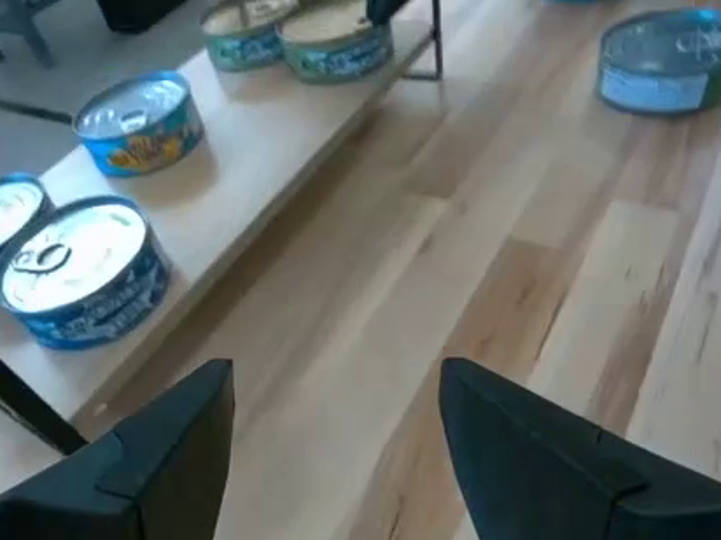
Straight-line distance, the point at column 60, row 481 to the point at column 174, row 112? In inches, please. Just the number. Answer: 13.6
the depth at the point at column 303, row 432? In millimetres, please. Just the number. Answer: 271
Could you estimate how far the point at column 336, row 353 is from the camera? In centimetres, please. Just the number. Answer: 30.1
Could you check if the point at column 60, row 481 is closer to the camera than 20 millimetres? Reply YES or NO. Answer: NO.
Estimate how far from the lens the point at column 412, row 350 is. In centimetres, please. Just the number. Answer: 29.6
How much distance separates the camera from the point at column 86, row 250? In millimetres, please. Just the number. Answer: 276
